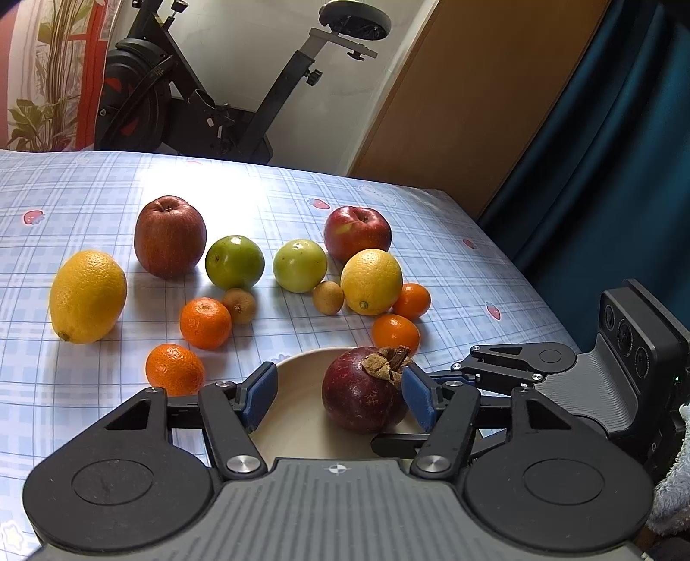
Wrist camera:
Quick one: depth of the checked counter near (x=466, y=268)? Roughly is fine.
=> approximately 47 cm
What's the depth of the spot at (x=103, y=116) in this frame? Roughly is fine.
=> approximately 78 cm
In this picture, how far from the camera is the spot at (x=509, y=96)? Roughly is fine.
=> approximately 51 cm
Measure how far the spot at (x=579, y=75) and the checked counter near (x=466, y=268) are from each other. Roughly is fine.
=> approximately 53 cm
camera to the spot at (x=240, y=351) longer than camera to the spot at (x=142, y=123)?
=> no
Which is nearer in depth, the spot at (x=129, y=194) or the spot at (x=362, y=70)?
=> the spot at (x=129, y=194)
